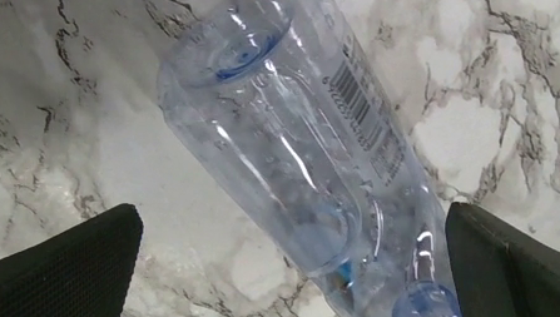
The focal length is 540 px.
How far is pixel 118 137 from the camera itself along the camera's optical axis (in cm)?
17.4

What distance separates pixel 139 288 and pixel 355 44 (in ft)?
0.390

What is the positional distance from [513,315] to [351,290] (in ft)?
0.489

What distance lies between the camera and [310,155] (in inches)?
8.01

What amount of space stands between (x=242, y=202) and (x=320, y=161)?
0.033 meters

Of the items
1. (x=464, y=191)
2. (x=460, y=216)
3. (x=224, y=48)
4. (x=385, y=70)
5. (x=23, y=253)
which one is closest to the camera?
(x=23, y=253)

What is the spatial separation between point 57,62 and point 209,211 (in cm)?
7.4

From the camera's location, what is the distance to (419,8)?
194 millimetres

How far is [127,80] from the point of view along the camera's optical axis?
0.546 ft

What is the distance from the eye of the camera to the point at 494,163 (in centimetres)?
25.1

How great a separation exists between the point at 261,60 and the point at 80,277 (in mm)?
90

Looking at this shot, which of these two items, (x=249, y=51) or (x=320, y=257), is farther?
(x=320, y=257)

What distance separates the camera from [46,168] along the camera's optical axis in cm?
17.0

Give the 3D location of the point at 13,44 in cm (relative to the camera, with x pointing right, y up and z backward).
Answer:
(-7.1, 3.1, -15.0)

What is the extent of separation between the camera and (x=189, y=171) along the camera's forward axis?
189 mm

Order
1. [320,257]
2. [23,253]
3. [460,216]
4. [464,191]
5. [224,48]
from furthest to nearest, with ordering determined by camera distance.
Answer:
[464,191] → [320,257] → [224,48] → [460,216] → [23,253]

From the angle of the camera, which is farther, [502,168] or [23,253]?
[502,168]

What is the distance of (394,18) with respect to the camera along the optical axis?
19.2 cm

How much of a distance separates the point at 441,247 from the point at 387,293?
33 millimetres

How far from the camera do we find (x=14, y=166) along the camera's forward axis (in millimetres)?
166

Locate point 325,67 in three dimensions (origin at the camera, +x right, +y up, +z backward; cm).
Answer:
(1.6, 3.1, -18.6)

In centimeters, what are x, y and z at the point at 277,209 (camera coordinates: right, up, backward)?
(0.0, -2.0, -21.0)
